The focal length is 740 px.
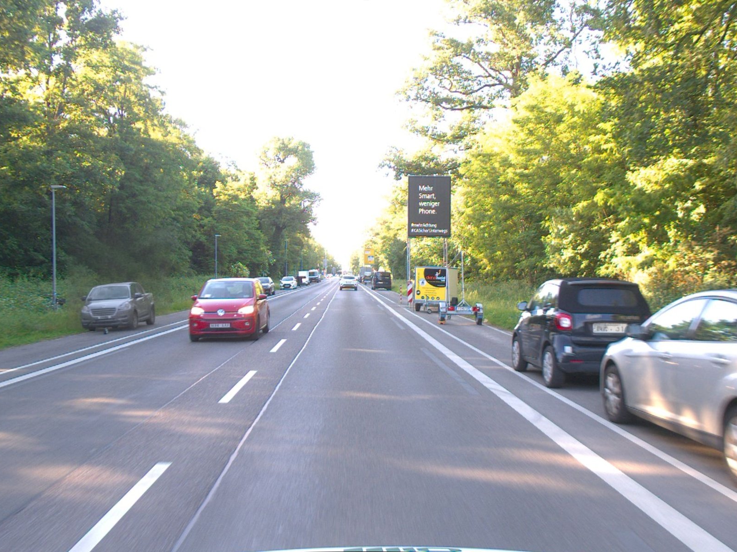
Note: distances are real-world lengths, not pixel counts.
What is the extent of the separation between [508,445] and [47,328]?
18215 mm

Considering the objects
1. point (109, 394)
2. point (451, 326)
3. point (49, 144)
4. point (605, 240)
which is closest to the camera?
point (109, 394)

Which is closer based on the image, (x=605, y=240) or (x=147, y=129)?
(x=605, y=240)

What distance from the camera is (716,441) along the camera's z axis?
6208 millimetres

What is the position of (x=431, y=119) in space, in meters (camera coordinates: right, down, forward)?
(4.79, -11.33, 56.35)

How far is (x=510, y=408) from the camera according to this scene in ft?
28.6

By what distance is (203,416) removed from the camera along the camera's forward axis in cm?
796

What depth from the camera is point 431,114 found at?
5636cm

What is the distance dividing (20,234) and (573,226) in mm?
29657

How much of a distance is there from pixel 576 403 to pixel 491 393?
3.60 feet

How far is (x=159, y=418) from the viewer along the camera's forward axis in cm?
784

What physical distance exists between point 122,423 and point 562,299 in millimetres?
6494

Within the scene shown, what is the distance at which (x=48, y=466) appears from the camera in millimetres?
5965

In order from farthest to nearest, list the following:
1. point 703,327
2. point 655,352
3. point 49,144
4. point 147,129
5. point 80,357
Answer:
point 147,129 > point 49,144 > point 80,357 > point 655,352 > point 703,327

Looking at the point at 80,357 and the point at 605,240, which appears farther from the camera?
the point at 605,240

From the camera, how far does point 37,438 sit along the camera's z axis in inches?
278

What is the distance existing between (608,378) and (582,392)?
66.0 inches

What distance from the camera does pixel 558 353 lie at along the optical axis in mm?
10616

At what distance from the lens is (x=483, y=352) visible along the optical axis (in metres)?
15.4

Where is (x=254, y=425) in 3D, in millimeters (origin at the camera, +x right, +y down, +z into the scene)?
(-1177, 1469, 7676)

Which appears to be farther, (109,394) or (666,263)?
(666,263)

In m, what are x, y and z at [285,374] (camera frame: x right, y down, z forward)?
(-1.29, 1.45, 11.49)

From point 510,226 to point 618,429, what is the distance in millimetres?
40919
